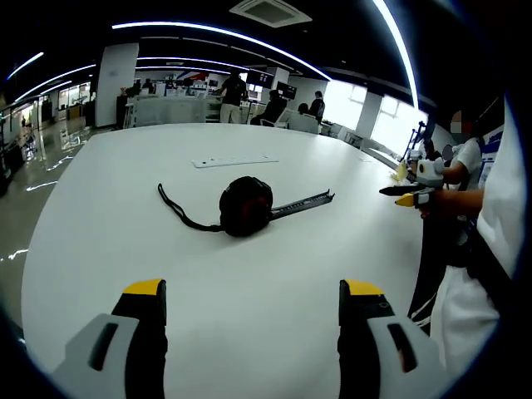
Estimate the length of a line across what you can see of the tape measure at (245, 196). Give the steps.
True size ≈ 9.5 cm
Edge pixels: (244, 176), (249, 234)
Size in pixels = √((249 − 244)² + (234 − 176)²) = 58 px
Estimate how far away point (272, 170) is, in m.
0.522
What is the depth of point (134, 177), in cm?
33.6
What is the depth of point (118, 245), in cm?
19.2
